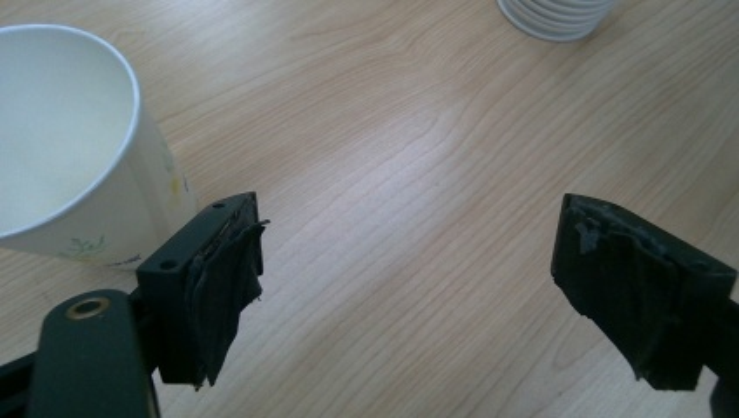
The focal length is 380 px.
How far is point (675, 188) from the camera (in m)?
0.206
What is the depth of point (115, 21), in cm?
22.3
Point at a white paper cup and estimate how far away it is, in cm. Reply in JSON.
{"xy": [98, 202], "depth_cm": 10.7}
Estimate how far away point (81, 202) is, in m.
0.101
